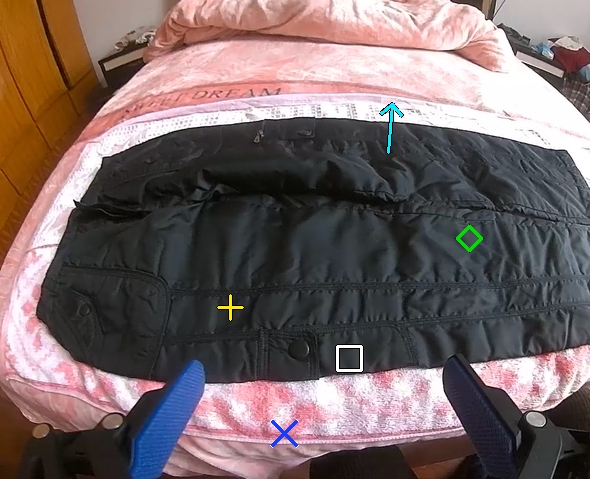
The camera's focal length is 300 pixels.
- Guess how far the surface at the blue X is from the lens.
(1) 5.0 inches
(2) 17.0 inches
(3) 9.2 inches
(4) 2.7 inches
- (3) 9.2 inches
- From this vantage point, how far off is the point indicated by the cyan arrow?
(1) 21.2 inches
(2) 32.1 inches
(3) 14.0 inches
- (1) 21.2 inches
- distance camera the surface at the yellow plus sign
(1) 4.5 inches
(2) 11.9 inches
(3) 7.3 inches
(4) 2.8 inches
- (2) 11.9 inches
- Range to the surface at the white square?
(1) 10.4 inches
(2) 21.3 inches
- (1) 10.4 inches
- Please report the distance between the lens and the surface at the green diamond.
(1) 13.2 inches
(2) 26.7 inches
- (1) 13.2 inches
